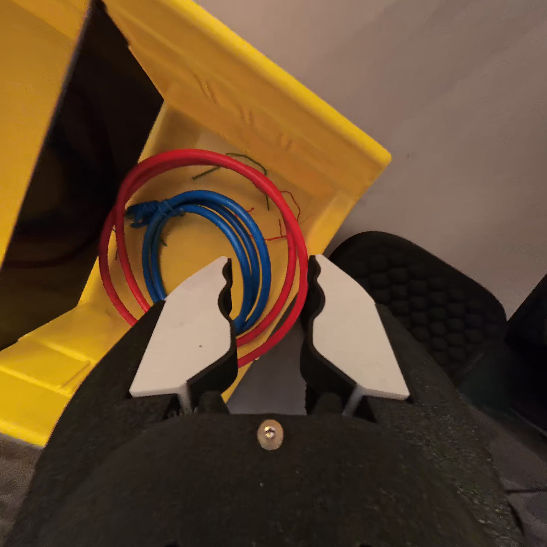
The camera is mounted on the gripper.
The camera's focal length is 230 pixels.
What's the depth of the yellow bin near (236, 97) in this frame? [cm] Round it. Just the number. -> 11
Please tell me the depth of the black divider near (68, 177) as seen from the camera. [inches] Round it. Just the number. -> 5
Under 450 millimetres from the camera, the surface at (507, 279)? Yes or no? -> yes
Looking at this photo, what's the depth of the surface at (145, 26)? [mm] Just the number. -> 94
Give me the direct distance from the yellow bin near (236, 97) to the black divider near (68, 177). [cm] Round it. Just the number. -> 10
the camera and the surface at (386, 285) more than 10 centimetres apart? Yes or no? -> yes
